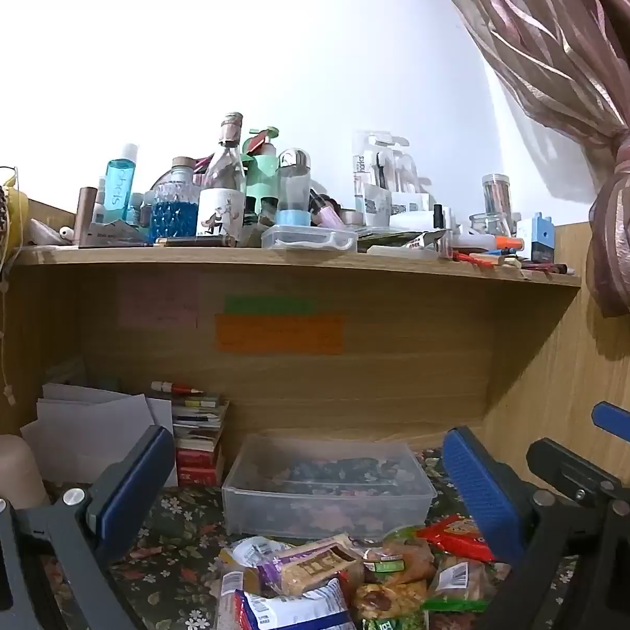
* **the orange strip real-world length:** 20.7 centimetres.
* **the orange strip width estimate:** 6.0 centimetres.
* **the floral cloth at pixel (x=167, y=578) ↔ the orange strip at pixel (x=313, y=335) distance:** 41.4 centimetres.
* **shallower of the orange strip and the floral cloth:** The floral cloth.
